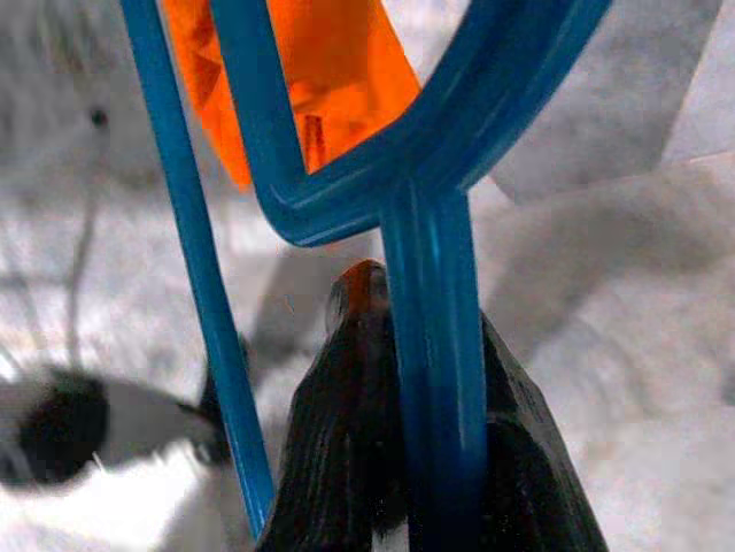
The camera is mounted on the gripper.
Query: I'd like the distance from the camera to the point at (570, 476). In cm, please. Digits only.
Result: 6.0
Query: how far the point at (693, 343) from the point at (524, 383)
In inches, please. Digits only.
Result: 25.6
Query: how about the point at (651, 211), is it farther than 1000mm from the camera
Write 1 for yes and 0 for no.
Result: 0
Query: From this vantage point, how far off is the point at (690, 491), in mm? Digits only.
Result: 571
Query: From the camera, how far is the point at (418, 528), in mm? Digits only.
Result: 62
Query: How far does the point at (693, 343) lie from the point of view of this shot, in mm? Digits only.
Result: 588
